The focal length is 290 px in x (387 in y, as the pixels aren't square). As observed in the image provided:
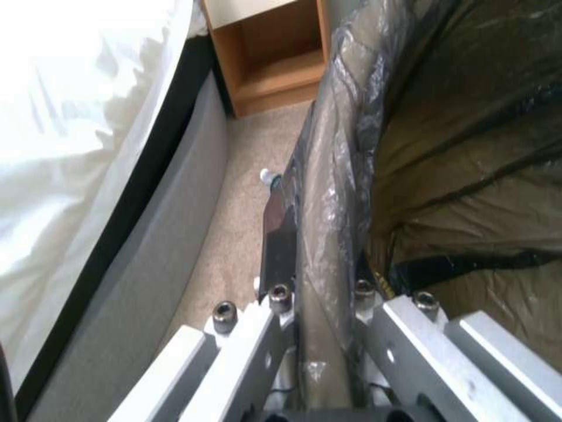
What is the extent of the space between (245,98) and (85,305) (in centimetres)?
77.5

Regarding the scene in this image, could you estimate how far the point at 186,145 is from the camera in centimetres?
71.5

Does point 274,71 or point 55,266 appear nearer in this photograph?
point 55,266

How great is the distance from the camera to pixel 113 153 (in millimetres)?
487

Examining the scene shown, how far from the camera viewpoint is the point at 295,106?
1.054 m

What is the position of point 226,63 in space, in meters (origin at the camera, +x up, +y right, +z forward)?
(0.395, -0.192, 1.006)

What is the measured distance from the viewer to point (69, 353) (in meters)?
0.445

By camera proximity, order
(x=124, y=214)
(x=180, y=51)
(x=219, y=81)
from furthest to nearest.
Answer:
(x=219, y=81) → (x=180, y=51) → (x=124, y=214)

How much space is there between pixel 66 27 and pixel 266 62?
2.769 feet

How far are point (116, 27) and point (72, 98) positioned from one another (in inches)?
5.51

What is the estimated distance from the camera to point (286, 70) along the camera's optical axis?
1125mm

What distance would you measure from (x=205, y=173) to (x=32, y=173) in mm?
431

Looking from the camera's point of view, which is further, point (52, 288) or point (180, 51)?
point (180, 51)

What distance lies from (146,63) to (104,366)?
1.414 feet

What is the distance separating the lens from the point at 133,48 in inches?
20.85

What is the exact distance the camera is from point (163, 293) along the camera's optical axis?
0.634 metres

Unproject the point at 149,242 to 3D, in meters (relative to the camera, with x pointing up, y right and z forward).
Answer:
(-0.046, -0.269, 0.585)

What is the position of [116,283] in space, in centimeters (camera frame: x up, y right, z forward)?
(-9.6, -29.9, 51.6)

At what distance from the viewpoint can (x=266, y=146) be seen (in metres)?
0.957

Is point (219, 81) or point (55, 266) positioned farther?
point (219, 81)

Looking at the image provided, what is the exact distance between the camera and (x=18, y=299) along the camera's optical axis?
0.348 m

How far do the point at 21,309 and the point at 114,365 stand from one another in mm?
213

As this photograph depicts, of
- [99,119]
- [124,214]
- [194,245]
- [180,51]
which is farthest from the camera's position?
[194,245]
